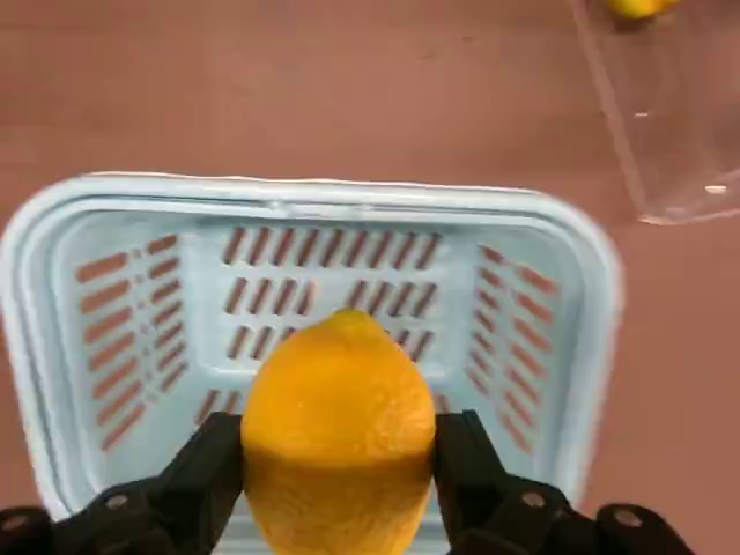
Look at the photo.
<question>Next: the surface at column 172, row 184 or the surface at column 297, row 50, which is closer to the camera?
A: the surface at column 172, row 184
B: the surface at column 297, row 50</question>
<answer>A: the surface at column 172, row 184</answer>
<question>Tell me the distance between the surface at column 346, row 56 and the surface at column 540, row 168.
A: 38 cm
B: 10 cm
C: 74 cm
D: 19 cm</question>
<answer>D: 19 cm</answer>
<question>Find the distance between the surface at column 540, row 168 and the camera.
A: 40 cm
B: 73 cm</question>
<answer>A: 40 cm</answer>
